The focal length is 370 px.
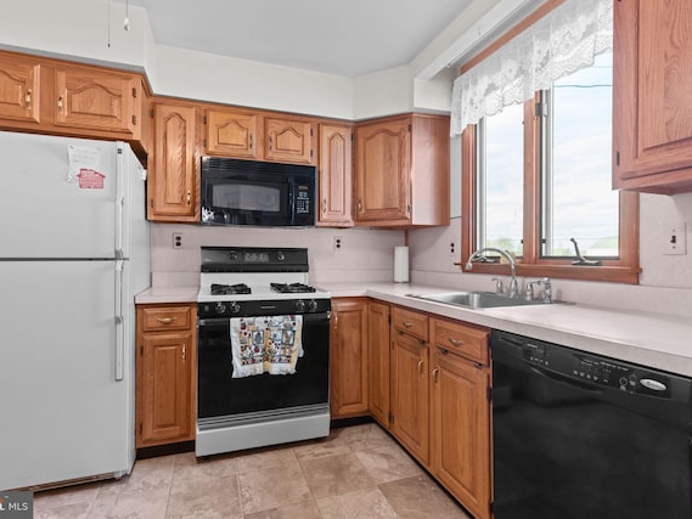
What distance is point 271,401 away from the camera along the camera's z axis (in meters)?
2.22

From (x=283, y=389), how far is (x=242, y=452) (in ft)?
1.43

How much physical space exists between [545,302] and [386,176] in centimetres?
146

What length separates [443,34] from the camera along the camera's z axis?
7.62 ft

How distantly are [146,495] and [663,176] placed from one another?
2.51m

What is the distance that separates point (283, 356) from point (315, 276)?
97 cm

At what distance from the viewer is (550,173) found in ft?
6.67

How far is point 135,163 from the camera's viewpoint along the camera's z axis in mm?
2118

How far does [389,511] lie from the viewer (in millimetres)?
1702

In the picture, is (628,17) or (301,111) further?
(301,111)

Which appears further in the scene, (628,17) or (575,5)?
(575,5)

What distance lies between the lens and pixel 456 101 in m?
2.65

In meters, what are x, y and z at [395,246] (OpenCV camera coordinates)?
(0.44, -0.12, 3.32)

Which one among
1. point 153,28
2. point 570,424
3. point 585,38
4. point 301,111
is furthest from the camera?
point 301,111

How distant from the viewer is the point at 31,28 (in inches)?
73.2

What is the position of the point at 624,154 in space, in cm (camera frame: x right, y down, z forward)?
(96, -36, 131)

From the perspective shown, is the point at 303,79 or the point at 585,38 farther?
the point at 303,79

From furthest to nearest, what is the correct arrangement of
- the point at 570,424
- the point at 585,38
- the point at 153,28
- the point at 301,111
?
the point at 301,111 > the point at 153,28 > the point at 585,38 > the point at 570,424

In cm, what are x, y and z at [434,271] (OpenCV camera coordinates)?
(69, 9, 292)

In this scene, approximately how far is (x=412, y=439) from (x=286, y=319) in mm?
980

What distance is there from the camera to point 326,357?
7.68 feet

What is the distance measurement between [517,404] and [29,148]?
94.1 inches

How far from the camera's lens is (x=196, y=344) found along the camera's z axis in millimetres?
2147
